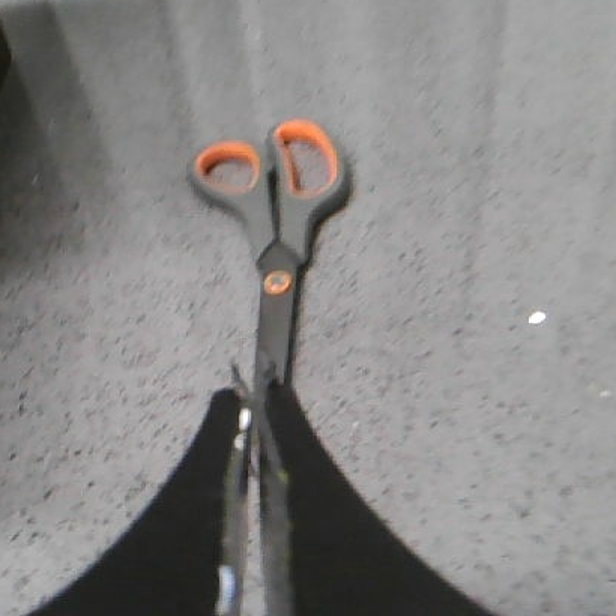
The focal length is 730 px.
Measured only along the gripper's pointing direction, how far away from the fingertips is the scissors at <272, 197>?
About 23.7 cm.
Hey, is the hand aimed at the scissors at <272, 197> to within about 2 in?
Yes.
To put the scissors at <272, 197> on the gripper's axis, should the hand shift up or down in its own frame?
Down.
